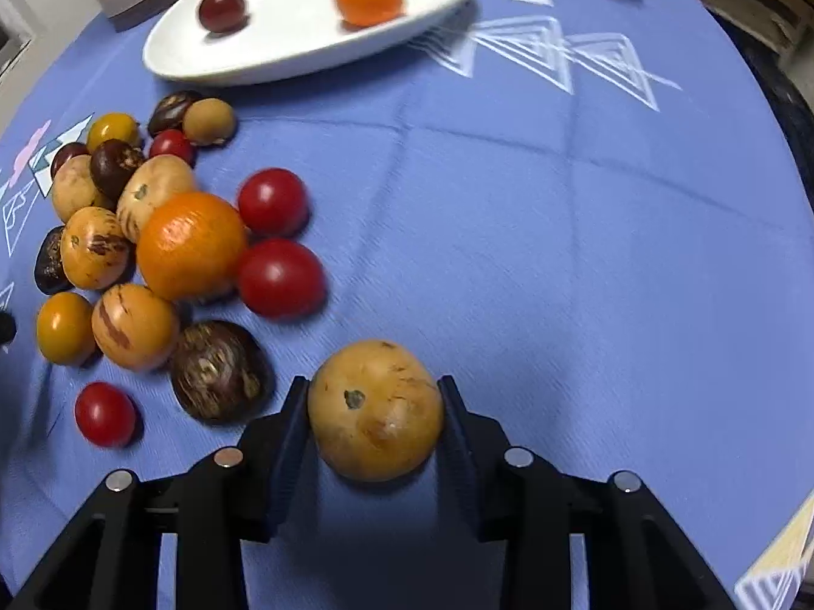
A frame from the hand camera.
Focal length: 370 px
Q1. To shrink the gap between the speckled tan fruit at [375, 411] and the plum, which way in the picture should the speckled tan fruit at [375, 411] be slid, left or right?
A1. left

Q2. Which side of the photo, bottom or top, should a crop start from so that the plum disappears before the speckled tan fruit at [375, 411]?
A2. top

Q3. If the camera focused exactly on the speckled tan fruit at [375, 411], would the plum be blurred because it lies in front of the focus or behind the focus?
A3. behind the focus

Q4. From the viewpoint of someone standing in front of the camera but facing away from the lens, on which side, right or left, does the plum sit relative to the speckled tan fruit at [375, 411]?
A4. left

